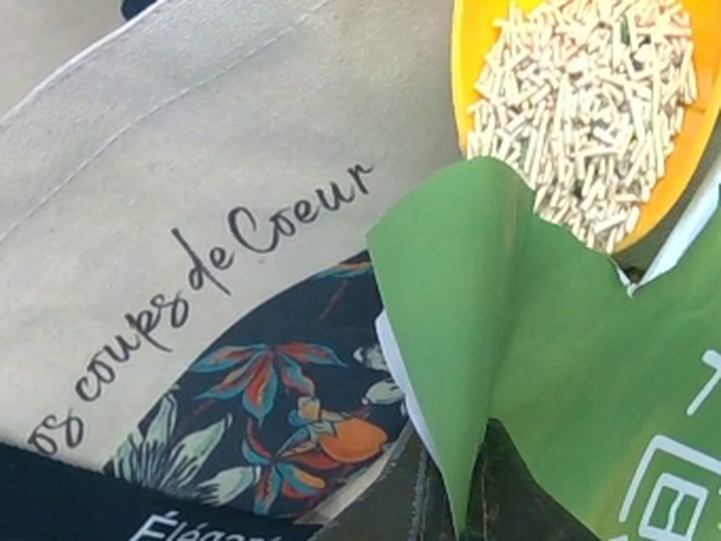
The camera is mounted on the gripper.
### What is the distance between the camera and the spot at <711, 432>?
7.3 in

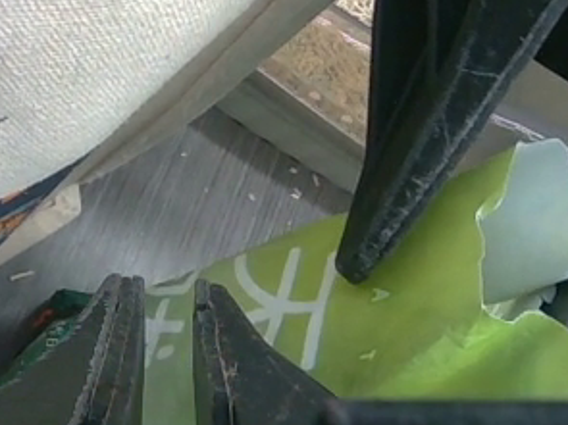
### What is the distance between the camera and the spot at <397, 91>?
6.5 in

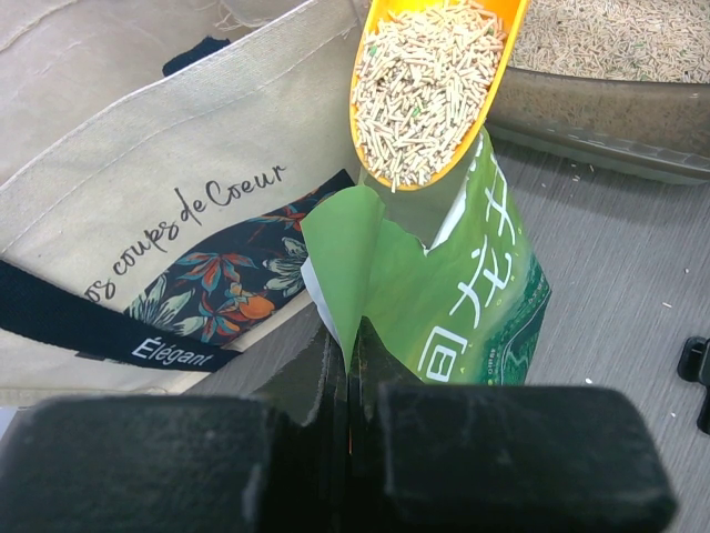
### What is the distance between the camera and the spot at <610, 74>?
15.2 in

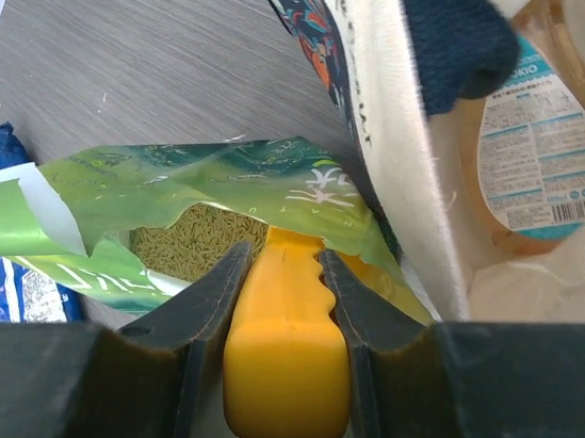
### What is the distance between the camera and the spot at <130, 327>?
3.0 in

